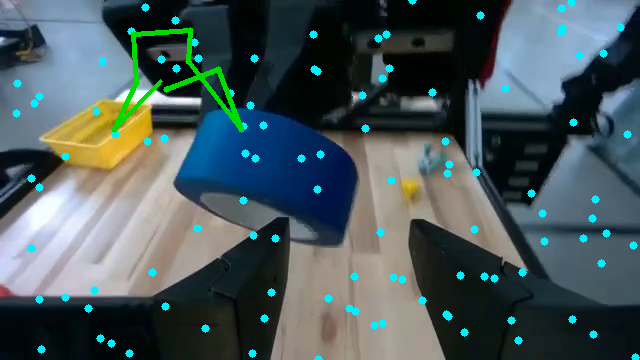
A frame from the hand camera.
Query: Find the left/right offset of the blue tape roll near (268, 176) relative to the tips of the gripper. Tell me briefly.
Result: 2.5 centimeters to the left, approximately.
